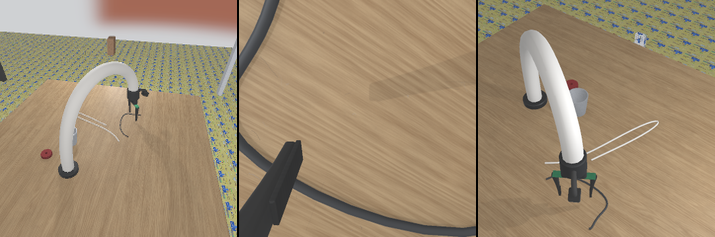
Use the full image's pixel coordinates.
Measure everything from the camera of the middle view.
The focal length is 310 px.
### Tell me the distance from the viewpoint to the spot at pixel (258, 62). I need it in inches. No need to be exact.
Maybe 7in.

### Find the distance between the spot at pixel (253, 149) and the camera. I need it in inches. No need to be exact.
It's roughly 7in from the lens.

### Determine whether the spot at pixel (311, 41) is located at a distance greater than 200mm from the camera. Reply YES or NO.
NO.

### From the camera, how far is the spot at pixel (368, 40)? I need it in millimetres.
That's 163mm.

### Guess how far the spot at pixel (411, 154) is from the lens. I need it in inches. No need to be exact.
About 7in from the camera.

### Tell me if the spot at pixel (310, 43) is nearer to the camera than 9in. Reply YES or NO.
YES.

